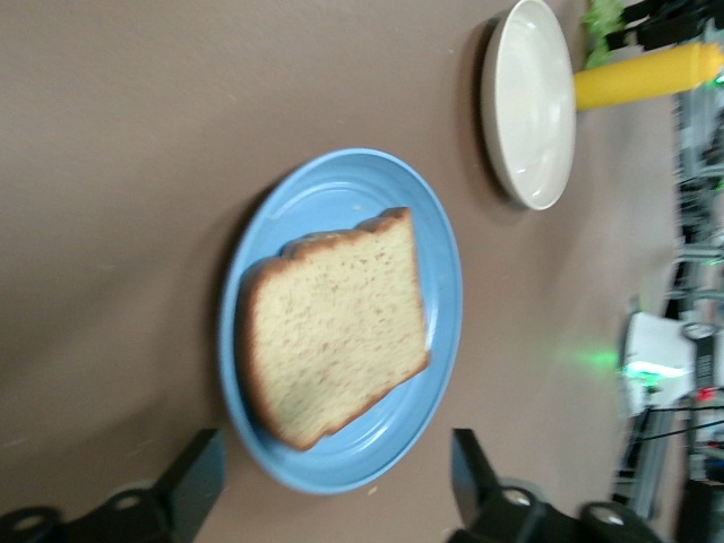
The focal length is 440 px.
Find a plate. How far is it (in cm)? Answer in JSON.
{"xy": [345, 187], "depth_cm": 25.8}
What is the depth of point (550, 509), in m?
0.111
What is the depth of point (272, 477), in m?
0.244
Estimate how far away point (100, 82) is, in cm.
17.2
